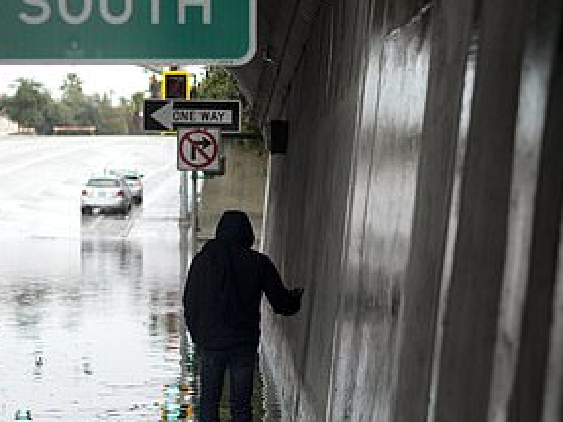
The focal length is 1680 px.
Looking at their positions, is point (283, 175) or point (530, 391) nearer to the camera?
point (530, 391)

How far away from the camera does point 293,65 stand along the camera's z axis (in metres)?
19.1

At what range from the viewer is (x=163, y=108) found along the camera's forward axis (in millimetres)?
23775

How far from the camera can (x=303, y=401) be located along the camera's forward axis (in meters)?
12.0

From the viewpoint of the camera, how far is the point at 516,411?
4.00 m

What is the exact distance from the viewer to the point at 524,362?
157 inches

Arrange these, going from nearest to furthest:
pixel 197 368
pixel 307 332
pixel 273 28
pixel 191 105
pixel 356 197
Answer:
pixel 356 197 < pixel 307 332 < pixel 197 368 < pixel 273 28 < pixel 191 105

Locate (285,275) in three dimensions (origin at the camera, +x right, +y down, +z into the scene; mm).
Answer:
(40, 681, 17795)

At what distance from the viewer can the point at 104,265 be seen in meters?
30.6

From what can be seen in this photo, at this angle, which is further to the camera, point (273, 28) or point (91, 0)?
point (273, 28)

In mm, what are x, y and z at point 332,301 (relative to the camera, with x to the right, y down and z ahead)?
(309, 549, 10323)

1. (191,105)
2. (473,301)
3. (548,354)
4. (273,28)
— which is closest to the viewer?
(548,354)

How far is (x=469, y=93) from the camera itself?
17.3 feet

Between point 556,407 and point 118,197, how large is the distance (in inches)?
1833

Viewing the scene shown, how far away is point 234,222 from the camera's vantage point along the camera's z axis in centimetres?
1141

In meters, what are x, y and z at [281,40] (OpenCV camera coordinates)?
(0.00, -1.87, 18.49)

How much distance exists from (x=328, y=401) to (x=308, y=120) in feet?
21.4

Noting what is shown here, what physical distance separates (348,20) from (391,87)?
3345mm

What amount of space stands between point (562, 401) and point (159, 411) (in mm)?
10246

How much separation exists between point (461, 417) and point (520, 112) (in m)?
0.92

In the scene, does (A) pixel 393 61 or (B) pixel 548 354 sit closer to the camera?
(B) pixel 548 354

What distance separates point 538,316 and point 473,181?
118 cm

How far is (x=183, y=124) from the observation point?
23549 mm
